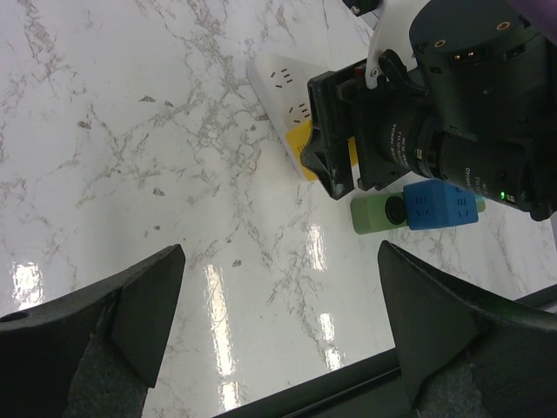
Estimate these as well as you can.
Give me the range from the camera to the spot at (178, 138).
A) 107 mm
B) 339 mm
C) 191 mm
B) 339 mm
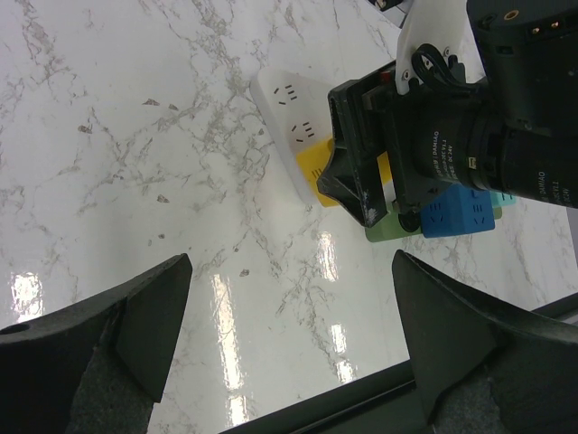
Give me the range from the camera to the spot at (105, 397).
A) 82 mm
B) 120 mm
A) 82 mm
